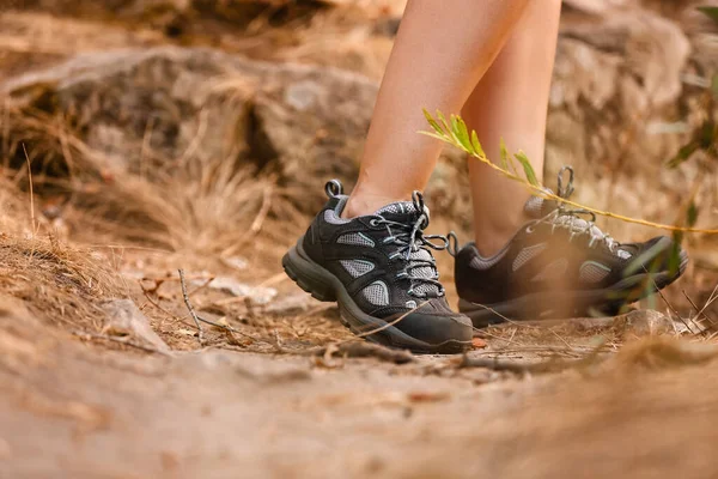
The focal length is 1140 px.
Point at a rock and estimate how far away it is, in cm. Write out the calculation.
Position in the image: (131, 323)
Opposite edges: (103, 304), (169, 350)
Size in the image = √((169 - 103)² + (350 - 304)²) = 80 px
Real size ≈ 7.8 cm
Distance from the camera = focal length × real size / size in the image = 1140 × 7.8 / 80 = 111.2 cm
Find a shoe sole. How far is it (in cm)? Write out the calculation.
Position in the image: (573, 298)
Opposite edges: (463, 313), (679, 277)
Size in the image = √((679 - 463)² + (313 - 277)²) = 219 px
Real size ≈ 28.7 cm
Distance from the camera = focal length × real size / size in the image = 1140 × 28.7 / 219 = 149.4 cm
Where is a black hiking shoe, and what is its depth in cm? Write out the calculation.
Position in the image: (560, 267)
Opposite edges: (455, 277), (687, 258)
Size in the image = √((687 - 455)² + (277 - 258)²) = 233 px
Real size ≈ 30.6 cm
Distance from the camera = focal length × real size / size in the image = 1140 × 30.6 / 233 = 149.7 cm
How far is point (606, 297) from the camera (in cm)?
147.0
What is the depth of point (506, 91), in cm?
150.1
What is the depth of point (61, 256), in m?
1.261
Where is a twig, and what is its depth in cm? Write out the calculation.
Position in the image: (351, 351)
Opposite edges: (273, 345), (414, 356)
Size in the image = √((414 - 273)² + (356 - 345)²) = 141 px
Real size ≈ 13.8 cm
Distance from the camera = focal length × real size / size in the image = 1140 × 13.8 / 141 = 111.6 cm
